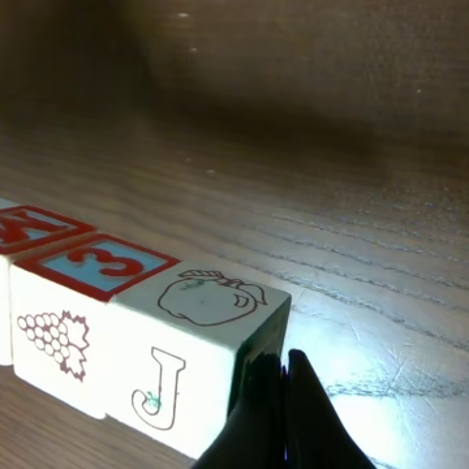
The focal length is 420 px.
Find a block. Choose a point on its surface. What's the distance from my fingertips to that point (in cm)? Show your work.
Where the fingertips would meet: at (272, 387), depth ≈ 9.5 cm
Block: at (67, 279), depth ≈ 9.9 cm
Forward = object depth - fingertip depth = 9.9 - 9.5 = 0.4 cm
Right of the fingertips ≈ -4.8 cm
Down from the fingertips ≈ -2.4 cm
Straight-line distance = sqrt(forward^2 + right^2 + down^2) = sqrt(0.4^2 + (-4.8)^2 + (-2.4)^2) = 5.4 cm
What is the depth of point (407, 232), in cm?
17.1
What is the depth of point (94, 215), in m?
0.235
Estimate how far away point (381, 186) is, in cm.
17.3
